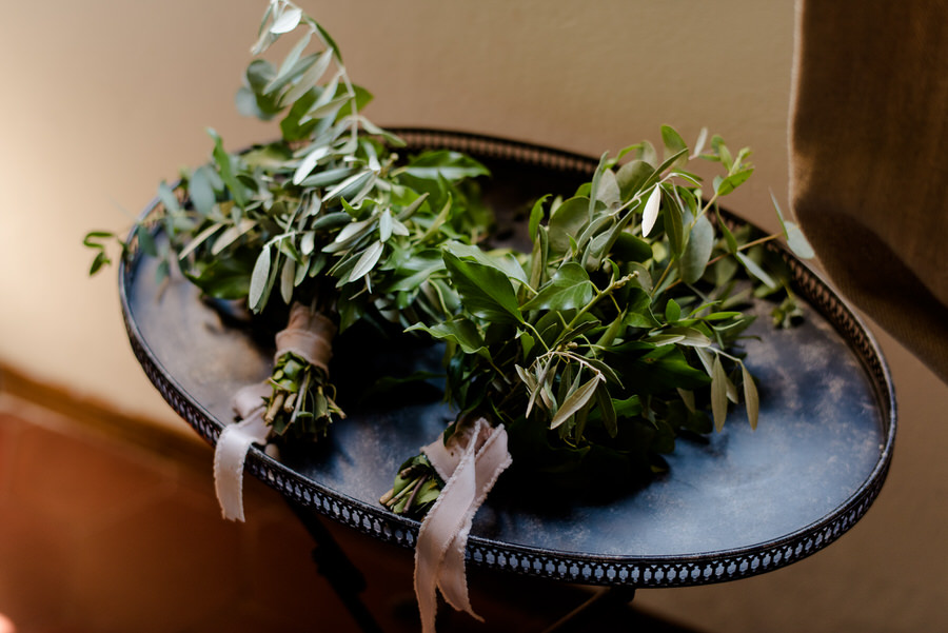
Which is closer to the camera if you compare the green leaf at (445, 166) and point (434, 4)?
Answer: The green leaf at (445, 166) is in front.
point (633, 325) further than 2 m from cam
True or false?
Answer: False.
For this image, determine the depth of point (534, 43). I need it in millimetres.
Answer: Point (534, 43) sits about 1234 mm away.
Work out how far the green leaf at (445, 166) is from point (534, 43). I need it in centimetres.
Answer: About 27.0 cm, straight-line.
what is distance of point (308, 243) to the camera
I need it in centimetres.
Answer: I'd say 92.4 cm.
